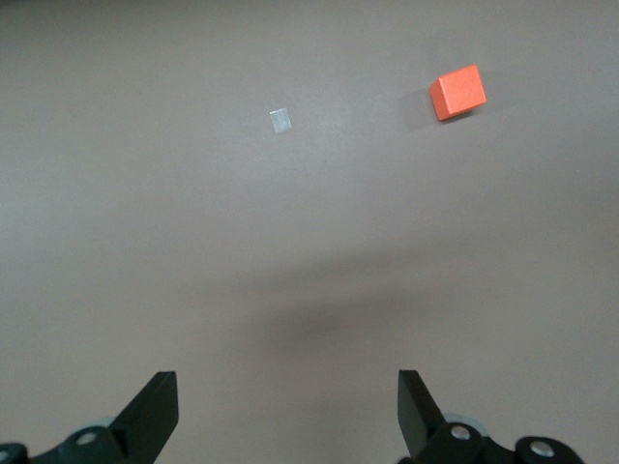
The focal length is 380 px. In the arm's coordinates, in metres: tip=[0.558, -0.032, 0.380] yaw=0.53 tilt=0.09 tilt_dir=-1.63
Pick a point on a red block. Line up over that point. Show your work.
Red block: pixel (456, 92)
Going straight down, the gripper lands at: (318, 235)
Error right in the image: about 0.183 m
Error up in the image: about 0.191 m
Image right, in the arm's axes = (cos(yaw), sin(yaw)) = (cos(0.53), sin(0.53)) = (0.863, 0.506)
Image up, in the arm's axes = (-sin(yaw), cos(yaw)) = (-0.506, 0.863)
Move = error right * image right + error up * image up = 0.183 * (0.863, 0.506) + 0.191 * (-0.506, 0.863) = (0.061, 0.257) m
Target = tip + move = (0.558, -0.032) + (0.061, 0.257) = (0.619, 0.225) m
Length of the move = sqrt(0.061^2 + 0.257^2) = 0.264 m
Lined up before the move (within 0.02 m)? 0.264 >= 0.02, so no
